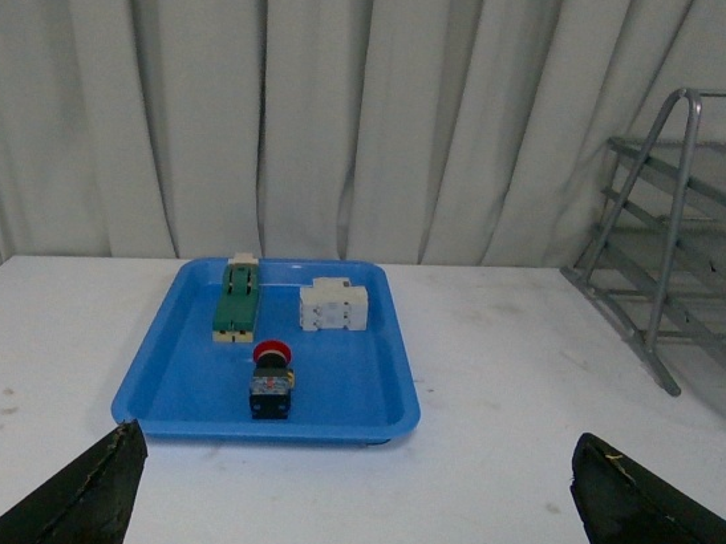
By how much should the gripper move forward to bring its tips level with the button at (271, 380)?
Roughly 30.7cm
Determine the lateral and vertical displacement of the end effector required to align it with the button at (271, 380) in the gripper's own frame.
3.5cm left, 21.8cm down
